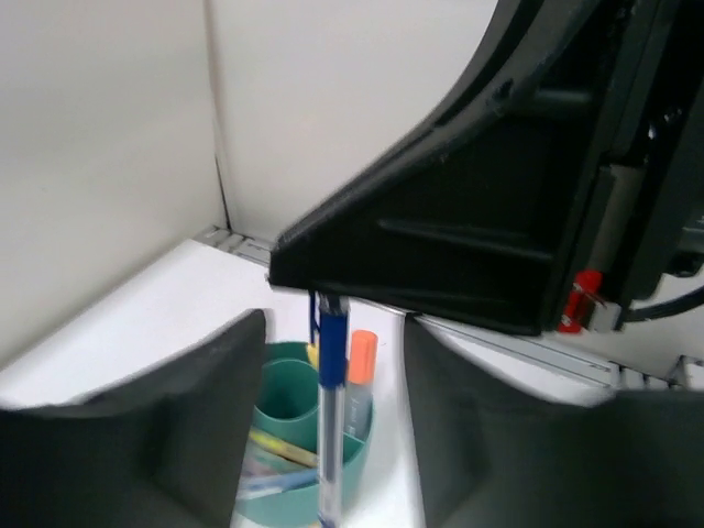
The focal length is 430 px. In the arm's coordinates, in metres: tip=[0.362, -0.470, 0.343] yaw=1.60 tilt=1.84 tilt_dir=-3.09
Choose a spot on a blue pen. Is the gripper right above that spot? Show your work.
Blue pen: pixel (333, 307)
Where the gripper would land: (331, 319)
Error right in the image ≈ 0.001 m
Error up in the image ≈ -0.006 m, after correcting for the viewing angle (in raw pixels, the point is above the landing spot)
Image right, in the arm's axes = (cos(yaw), sin(yaw)) = (cos(1.60), sin(1.60)) = (-0.029, 1.000)
Image up, in the arm's axes = (-sin(yaw), cos(yaw)) = (-1.000, -0.029)
Move = error right * image right + error up * image up = 0.001 * (-0.029, 1.000) + (-0.006) * (-1.000, -0.029) = (0.006, 0.001) m
Target = tip + move = (0.362, -0.470) + (0.006, 0.001) = (0.368, -0.469) m
Length of the move = sqrt(0.006^2 + 0.001^2) = 0.006 m
Lined up (within 0.02 m)? 0.006 < 0.02, so yes
